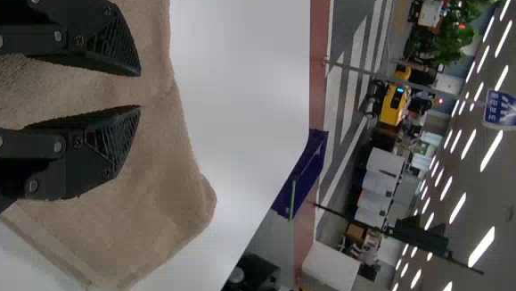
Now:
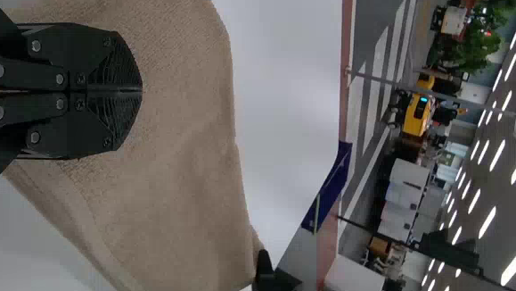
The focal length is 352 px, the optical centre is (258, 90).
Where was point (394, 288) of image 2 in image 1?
[369, 273]
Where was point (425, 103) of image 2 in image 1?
[401, 94]
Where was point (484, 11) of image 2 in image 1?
[459, 4]
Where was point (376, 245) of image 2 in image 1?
[353, 232]
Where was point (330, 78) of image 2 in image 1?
[297, 64]
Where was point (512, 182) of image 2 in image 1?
[482, 169]
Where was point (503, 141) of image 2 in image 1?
[475, 130]
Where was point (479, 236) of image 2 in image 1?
[450, 221]
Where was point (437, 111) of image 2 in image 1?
[412, 101]
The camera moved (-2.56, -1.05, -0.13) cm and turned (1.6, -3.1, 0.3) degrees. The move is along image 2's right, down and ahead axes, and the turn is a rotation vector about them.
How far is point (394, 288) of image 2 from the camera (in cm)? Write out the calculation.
Same point in image 1: (369, 273)
Lens distortion: small
Without the rotation = (369, 273) rotated by (-1.6, 3.1, -0.3) degrees = (393, 289)
Shift in x = 393 - 394 = -1 px, too small to triangulate
Depth by eye: about 852.1 cm
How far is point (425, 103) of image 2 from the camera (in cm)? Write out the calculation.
Same point in image 1: (401, 94)
Lens distortion: small
Without the rotation = (401, 94) rotated by (-1.6, 3.1, -0.3) degrees = (424, 103)
Shift in x = 424 - 425 = -1 px, too small to triangulate
Depth by eye: about 692.2 cm
